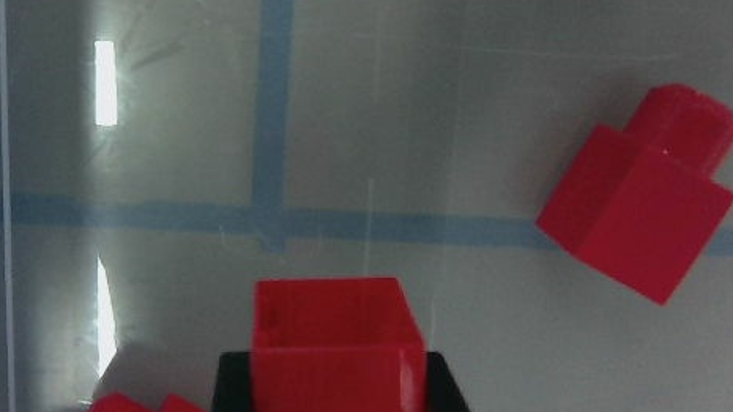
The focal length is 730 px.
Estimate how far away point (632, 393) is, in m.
0.249
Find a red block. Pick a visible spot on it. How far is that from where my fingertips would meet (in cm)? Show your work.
Where the fingertips would meet: pixel (330, 396), depth: about 16.0 cm
Red block: pixel (636, 209), depth: about 19.7 cm
Ahead = object depth - fingertip depth = 19.7 - 16.0 = 3.7 cm
Right of the fingertips: about 8.5 cm
Down from the fingertips: about -3.7 cm
Distance = sqrt(ahead^2 + right^2 + down^2) = sqrt(3.7^2 + 8.5^2 + (-3.7)^2) = 10.0 cm
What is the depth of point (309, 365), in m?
0.130
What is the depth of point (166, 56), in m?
0.223
